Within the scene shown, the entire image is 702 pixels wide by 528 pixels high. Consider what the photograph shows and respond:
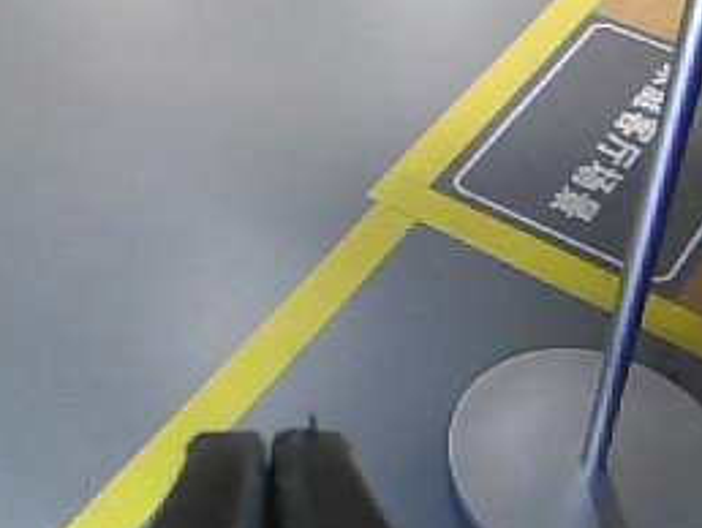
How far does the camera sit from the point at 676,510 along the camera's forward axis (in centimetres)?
124.0

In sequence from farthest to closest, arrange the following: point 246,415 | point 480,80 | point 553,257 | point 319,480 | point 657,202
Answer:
point 480,80 → point 553,257 → point 246,415 → point 657,202 → point 319,480

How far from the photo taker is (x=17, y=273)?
148.5cm

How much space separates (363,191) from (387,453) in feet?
1.254

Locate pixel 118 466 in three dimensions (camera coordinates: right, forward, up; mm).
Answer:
(-223, 1300, -195)

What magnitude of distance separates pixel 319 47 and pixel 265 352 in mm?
550

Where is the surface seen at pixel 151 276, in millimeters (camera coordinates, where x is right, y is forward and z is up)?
(-221, 1487, -14)

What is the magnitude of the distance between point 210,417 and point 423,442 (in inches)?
8.28

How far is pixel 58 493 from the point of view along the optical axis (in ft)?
4.188

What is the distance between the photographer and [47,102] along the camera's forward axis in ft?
5.583

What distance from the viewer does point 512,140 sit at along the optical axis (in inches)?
65.60

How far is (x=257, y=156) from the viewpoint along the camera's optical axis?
1.638 m

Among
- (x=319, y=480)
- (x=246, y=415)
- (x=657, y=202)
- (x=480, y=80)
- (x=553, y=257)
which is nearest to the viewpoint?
(x=319, y=480)

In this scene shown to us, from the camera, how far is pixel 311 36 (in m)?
1.815

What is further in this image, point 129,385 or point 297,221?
point 297,221

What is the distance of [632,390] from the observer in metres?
1.334

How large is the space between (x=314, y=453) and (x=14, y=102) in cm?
164.9

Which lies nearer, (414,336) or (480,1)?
(414,336)

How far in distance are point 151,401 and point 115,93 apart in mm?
518

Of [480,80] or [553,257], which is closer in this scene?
[553,257]

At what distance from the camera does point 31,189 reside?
1584mm

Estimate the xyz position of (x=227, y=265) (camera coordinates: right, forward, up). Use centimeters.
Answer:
(-13.7, 150.0, -0.2)

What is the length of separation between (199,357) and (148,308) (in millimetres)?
93
